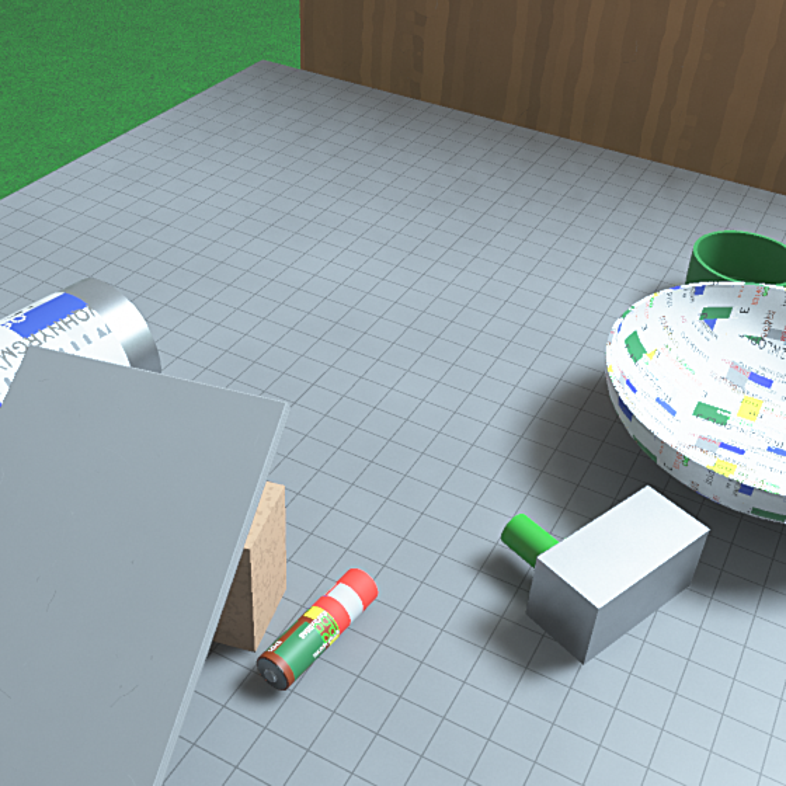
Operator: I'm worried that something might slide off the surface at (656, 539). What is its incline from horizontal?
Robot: approximately 0 deg
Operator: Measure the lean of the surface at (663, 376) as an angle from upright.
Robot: approximately 57 deg
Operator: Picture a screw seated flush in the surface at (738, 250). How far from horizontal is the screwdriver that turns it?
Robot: approximately 1 deg
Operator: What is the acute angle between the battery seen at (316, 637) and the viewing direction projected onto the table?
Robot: approximately 33 deg
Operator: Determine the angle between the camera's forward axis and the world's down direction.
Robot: approximately 52 deg
